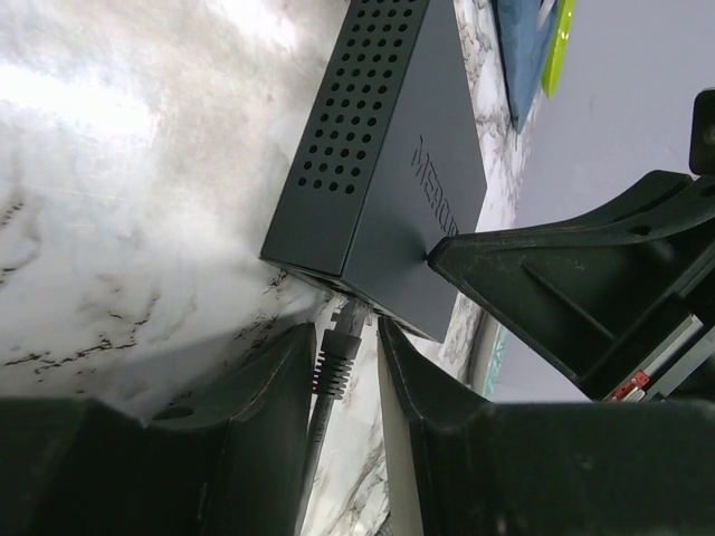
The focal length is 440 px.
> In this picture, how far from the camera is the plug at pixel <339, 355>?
14.3 centimeters.
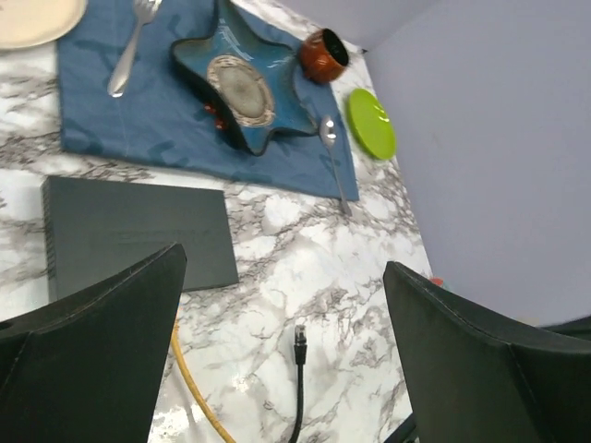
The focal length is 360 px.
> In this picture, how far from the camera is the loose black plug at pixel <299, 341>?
40.7 centimeters.
